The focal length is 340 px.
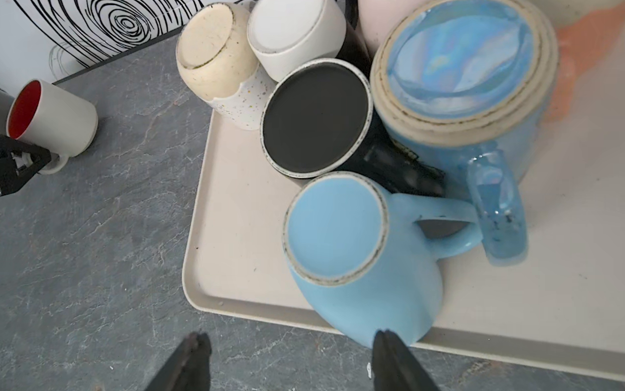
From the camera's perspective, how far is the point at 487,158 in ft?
0.528

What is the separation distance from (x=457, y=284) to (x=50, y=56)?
2.490ft

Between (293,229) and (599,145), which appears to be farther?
(599,145)

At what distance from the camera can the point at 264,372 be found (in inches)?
11.24

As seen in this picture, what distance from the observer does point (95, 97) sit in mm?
517

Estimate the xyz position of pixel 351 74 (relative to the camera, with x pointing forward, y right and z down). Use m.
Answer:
(0.204, 0.024, -0.071)

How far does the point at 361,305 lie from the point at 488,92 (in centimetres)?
10.8

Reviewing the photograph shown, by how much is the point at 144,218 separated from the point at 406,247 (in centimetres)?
33.2

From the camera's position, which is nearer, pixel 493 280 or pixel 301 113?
pixel 301 113

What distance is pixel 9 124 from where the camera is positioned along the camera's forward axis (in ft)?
1.430

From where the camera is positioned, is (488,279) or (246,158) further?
(246,158)

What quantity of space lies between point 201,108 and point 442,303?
32.7 centimetres

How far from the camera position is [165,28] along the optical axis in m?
0.512

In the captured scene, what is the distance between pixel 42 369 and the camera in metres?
0.398

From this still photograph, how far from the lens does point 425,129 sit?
158 mm

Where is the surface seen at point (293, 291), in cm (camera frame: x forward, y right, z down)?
(28.9, -1.7, 7.4)

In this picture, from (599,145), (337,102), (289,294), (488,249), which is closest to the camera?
(488,249)

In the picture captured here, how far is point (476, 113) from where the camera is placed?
149mm

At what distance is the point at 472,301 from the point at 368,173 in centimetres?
10.9

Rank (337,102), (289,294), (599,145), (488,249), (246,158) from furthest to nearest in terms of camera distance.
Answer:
(246,158) > (289,294) > (599,145) > (337,102) > (488,249)

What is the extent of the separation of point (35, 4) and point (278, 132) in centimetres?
56.0

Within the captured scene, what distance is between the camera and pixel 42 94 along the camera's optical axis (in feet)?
1.361

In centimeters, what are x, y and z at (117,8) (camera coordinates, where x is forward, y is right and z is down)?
(48.5, -31.3, -27.9)
